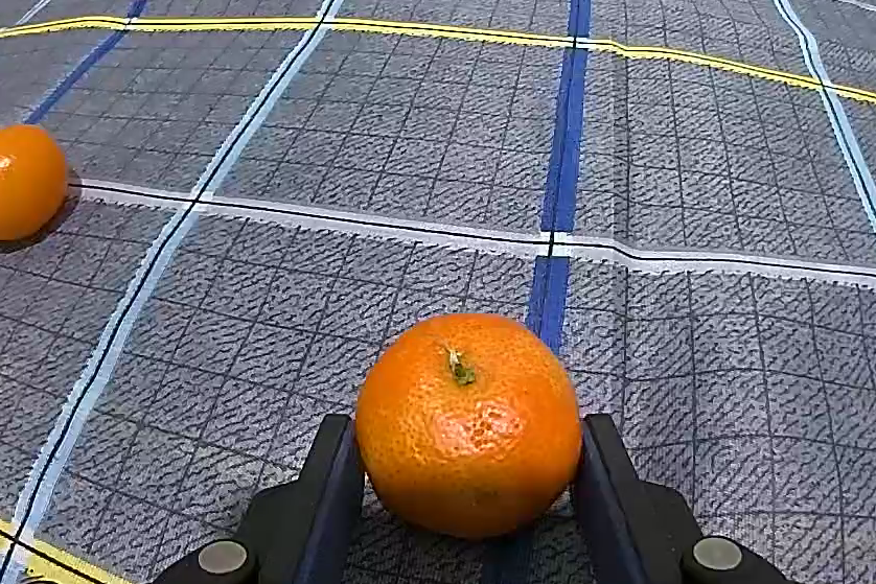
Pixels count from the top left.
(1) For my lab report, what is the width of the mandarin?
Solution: approximately 3.7 cm
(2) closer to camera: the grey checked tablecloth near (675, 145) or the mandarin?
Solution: the mandarin
